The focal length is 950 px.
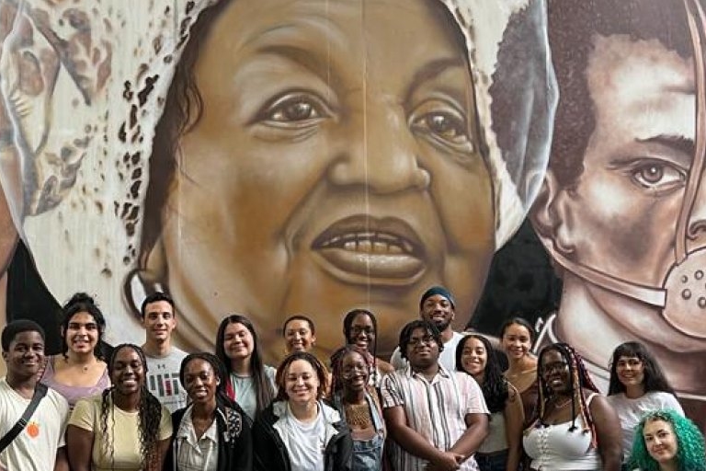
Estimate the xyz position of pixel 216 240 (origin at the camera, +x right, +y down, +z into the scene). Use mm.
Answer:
(-796, 29, 5523)

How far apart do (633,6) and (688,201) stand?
1.24 m

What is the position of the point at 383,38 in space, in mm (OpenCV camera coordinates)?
(173, -1177, 5896)

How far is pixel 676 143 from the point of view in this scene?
6112 mm

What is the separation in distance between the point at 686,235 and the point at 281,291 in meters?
2.47

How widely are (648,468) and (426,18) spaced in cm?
298

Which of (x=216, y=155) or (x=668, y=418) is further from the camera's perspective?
(x=216, y=155)

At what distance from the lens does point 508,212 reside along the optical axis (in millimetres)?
5884

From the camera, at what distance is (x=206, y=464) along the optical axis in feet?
12.8

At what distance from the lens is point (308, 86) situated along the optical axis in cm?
578

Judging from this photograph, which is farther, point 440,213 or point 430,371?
point 440,213

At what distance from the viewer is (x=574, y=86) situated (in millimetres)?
6059

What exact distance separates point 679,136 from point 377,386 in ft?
8.98

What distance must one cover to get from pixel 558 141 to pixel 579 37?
2.15ft

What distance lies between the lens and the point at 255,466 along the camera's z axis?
4.00 m

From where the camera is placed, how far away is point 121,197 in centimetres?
547

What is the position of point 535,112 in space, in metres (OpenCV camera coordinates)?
(1.09, -0.73, 6.01)

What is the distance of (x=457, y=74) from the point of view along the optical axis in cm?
596

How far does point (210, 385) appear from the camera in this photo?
3881mm

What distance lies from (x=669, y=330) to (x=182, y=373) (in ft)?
10.8
